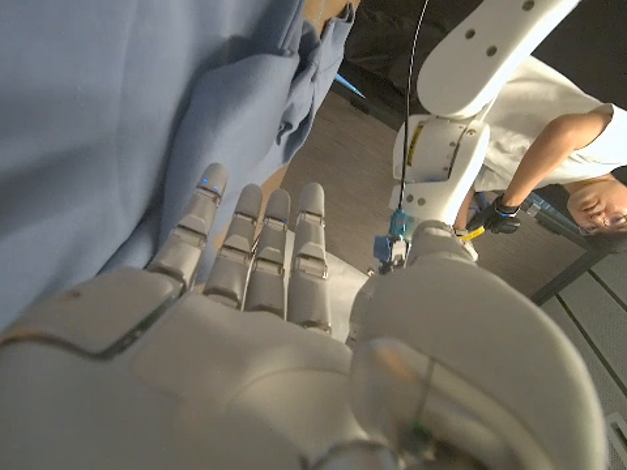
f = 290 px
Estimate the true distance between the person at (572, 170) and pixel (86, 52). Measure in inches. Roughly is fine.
45 in
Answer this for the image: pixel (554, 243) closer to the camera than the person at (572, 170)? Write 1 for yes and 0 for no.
0
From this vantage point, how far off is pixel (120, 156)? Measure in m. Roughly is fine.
0.18 m
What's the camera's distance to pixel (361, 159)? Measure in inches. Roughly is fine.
76 in
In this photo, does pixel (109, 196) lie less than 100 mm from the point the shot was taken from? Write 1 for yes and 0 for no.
0
